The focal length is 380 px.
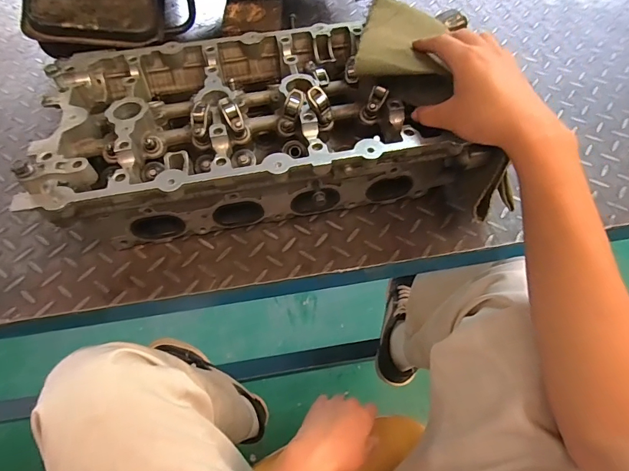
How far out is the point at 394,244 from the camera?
45.9 centimetres

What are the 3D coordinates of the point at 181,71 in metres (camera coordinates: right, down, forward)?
(-0.168, -0.207, 0.476)

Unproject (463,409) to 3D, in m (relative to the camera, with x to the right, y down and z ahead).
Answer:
(0.144, 0.169, 0.376)

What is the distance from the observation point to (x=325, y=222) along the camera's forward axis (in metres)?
0.479

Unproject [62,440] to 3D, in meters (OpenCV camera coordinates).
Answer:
(-0.217, 0.177, 0.328)

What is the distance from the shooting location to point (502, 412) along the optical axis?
33.8 centimetres

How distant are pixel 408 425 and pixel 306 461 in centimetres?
25.3

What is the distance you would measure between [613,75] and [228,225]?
0.662 metres

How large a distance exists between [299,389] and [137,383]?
72.3 centimetres

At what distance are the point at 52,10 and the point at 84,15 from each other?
42 mm

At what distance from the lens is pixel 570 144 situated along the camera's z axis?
0.288m

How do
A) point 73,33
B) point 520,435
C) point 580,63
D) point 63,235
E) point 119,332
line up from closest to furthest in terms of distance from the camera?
1. point 520,435
2. point 63,235
3. point 73,33
4. point 580,63
5. point 119,332

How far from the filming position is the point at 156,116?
0.422 m

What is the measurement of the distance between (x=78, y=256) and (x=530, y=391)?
1.609ft

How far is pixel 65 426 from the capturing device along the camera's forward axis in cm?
32.9

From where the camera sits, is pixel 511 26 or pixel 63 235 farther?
pixel 511 26

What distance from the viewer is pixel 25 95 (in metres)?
0.585

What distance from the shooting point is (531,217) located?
0.304 m

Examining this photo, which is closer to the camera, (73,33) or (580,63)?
(73,33)

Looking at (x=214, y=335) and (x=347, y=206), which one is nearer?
(x=347, y=206)

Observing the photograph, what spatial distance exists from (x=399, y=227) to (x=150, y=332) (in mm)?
876

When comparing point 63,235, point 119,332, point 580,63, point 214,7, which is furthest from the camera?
point 119,332

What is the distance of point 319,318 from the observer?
1.108 metres
